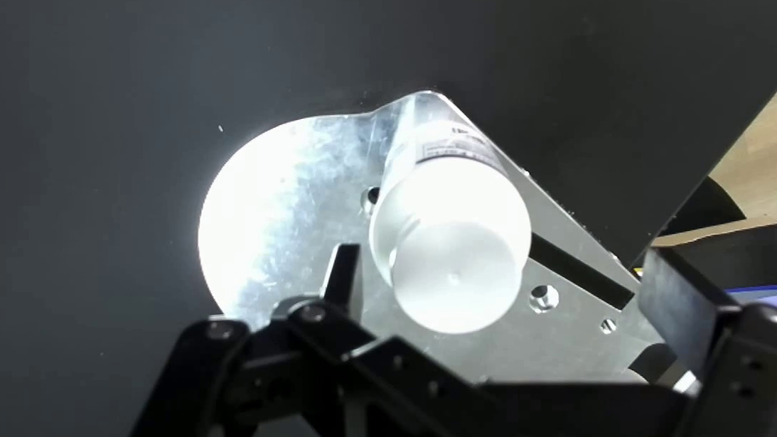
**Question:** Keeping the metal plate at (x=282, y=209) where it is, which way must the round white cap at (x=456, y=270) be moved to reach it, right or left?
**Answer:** left

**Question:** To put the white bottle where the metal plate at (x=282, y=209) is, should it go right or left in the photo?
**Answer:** left

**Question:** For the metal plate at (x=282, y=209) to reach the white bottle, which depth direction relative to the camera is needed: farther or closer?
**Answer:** closer

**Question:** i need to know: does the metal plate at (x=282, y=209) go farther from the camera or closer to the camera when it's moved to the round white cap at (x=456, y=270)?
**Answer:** closer

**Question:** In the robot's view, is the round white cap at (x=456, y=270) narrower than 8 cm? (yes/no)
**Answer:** yes

